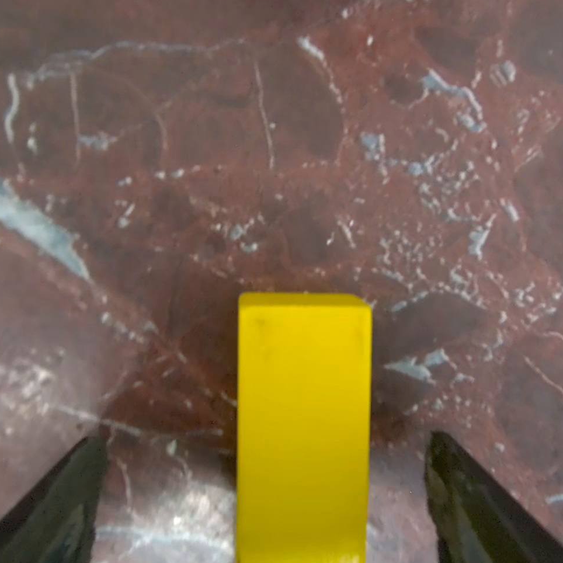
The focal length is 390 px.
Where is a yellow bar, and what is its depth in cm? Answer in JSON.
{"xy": [301, 334], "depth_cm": 8.5}
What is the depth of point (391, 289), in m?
0.103
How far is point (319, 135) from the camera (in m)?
0.100
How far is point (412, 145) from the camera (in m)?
0.102
